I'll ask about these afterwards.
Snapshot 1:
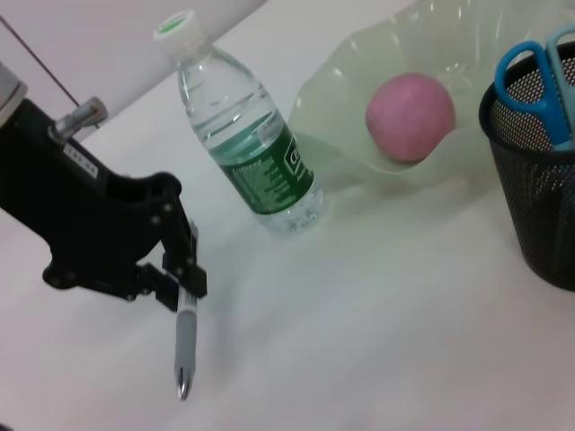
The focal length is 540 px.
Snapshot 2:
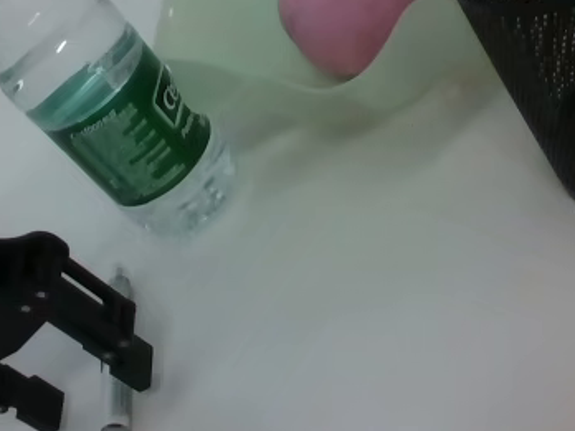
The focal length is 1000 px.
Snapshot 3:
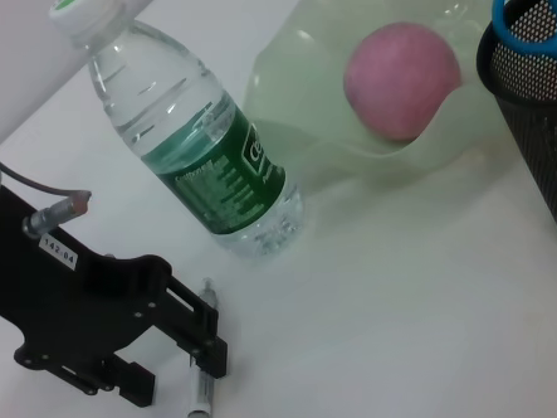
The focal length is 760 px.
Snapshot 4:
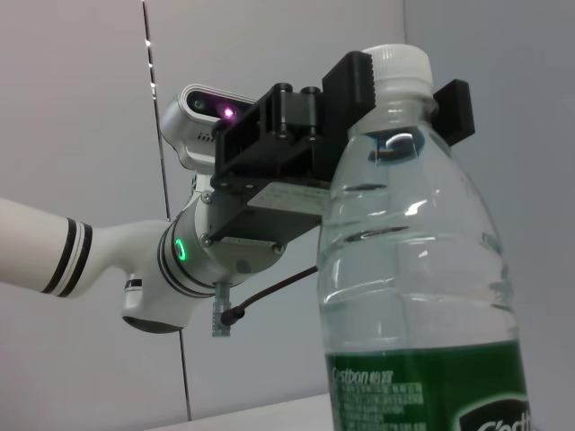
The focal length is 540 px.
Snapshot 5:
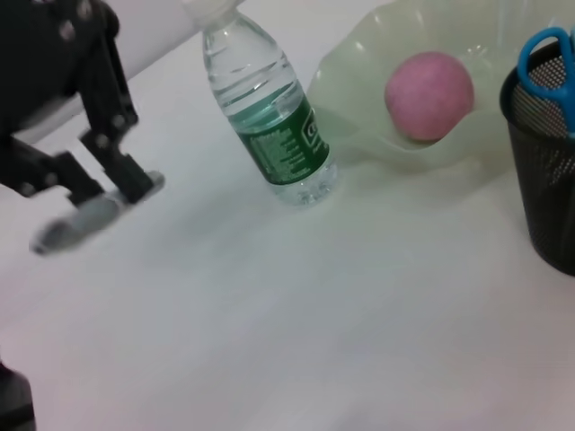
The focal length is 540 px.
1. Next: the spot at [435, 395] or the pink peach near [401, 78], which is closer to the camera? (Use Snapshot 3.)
It's the spot at [435, 395].
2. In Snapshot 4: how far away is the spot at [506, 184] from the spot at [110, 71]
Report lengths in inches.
Around 20.0 inches, point to point.
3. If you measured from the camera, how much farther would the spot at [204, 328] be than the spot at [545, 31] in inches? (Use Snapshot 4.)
About 7.6 inches further away.
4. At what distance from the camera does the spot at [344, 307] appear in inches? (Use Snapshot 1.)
The depth is 14.1 inches.
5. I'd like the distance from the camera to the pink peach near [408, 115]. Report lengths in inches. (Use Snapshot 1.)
That's 15.3 inches.
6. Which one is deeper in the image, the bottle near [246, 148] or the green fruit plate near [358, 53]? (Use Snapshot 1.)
Looks like the green fruit plate.
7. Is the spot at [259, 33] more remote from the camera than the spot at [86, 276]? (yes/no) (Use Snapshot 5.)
No.
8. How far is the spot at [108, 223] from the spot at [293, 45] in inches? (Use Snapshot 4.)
About 13.8 inches apart.
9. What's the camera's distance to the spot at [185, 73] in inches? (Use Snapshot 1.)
Somewhere near 14.0 inches.
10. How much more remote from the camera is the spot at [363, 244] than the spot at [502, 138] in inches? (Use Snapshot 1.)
The spot at [363, 244] sits 4.5 inches further back.
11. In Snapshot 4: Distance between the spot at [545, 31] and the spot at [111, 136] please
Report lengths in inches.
Somewhere around 20.4 inches.
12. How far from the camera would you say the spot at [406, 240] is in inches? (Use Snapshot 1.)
Approximately 14.7 inches.
